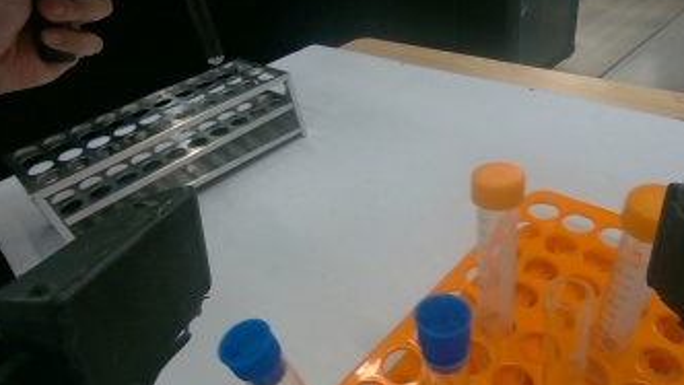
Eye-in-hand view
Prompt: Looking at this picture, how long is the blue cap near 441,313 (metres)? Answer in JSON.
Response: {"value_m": 0.02}

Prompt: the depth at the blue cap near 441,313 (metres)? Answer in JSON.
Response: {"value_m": 0.13}

